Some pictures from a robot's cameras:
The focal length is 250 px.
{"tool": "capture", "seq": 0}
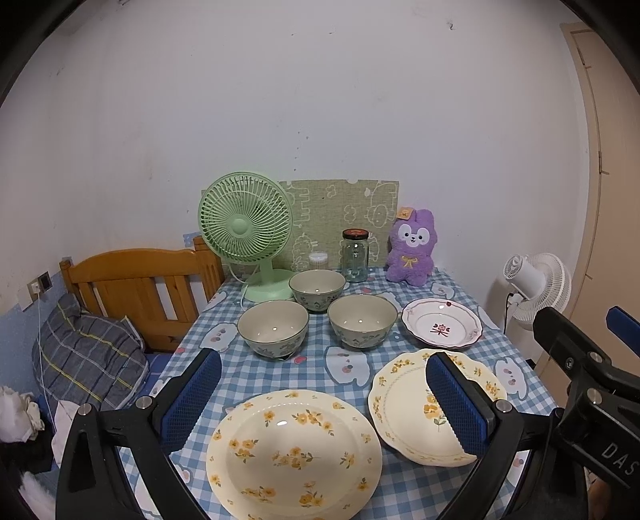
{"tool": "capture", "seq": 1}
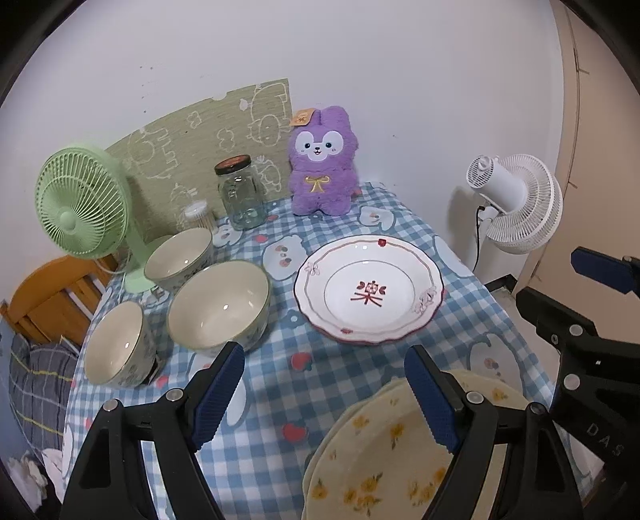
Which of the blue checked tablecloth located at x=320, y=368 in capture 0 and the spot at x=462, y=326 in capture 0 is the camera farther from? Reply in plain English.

I'd go with the spot at x=462, y=326 in capture 0.

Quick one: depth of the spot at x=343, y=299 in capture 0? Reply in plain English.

Its depth is about 482 mm.

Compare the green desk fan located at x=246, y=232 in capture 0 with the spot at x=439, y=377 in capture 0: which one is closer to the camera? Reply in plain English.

The spot at x=439, y=377 in capture 0, I think.

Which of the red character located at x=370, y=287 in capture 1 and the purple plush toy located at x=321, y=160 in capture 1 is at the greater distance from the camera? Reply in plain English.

The purple plush toy is further.

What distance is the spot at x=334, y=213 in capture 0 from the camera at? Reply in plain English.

Approximately 707 mm.

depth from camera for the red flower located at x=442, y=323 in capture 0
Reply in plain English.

Roughly 487 mm.

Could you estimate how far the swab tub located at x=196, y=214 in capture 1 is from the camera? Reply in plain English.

Maybe 434 mm.

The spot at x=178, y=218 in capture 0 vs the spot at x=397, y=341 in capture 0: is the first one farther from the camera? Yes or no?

Yes

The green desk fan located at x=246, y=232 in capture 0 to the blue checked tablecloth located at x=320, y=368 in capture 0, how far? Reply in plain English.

About 308 mm apart.

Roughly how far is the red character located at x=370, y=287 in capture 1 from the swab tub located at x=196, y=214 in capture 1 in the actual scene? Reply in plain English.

I get 365 mm.

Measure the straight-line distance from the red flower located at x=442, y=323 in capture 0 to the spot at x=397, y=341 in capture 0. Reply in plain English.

Around 121 mm.

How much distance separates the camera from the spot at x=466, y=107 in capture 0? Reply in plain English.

Around 544 mm.

